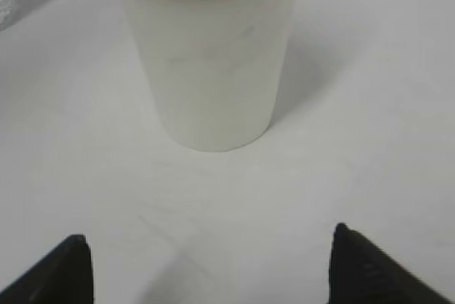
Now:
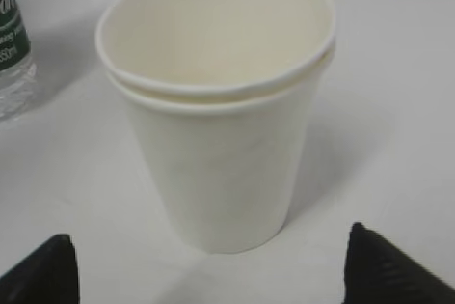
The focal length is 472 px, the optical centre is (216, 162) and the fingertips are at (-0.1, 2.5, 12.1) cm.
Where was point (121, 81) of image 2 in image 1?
out of view
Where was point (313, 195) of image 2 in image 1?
[296, 100]
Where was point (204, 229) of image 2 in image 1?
[196, 127]
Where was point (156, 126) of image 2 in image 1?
[152, 13]
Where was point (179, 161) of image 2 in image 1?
[174, 52]
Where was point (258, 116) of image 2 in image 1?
out of view
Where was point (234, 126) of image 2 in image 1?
[228, 10]
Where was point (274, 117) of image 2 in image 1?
[265, 1]
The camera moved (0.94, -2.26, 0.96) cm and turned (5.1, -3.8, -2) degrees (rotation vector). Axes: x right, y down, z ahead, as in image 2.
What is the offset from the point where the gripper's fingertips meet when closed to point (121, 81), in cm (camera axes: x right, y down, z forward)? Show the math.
Match in image 1: out of view, so can't triangulate
Depth by eye ≈ 13.6 cm
Right of the camera = (x - centre x) × depth / focal length = (121 - 216) × 13.6 / 472 = -2.7 cm
Down from the camera = (y - centre y) × depth / focal length = (81 - 162) × 13.6 / 472 = -2.3 cm
From the fingertips = (right, down, depth) - fingertips = (-2.7, -2.3, 13.6) - (-0.1, 2.5, 12.1) = (-2.6, -4.8, 1.5) cm
Between the fingers? no
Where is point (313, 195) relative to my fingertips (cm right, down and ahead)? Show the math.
Match in image 1: (296, 100)
Lens distortion: small
Without the rotation = (296, 100) rotated by (-5.1, 3.8, 2) degrees = (329, 145)
Parallax in y = 145 - 195 = -50 px
Pixels from centre = 145 - 162 = -17 px
Depth = (focal length × move down - pixels from centre × move ahead) / parallax = (472 × (-2.26) - (-17) × 0.96) / (-50) = (-1066.72 - (-16.32)) / (-50) = -1050.4 / (-50) = 21.0 cm
Right of the camera = (x - centre x) × depth / focal length = (313 - 216) × 21.0 / 472 = 4.3 cm
Down from the camera = (y - centre y) × depth / focal length = (195 - 162) × 21.0 / 472 = 1.5 cm
From the fingertips = (right, down, depth) - fingertips = (4.3, 1.5, 21.0) - (-0.1, 2.5, 12.1) = (4.4, -1.0, 8.9) cm
Between the fingers? no
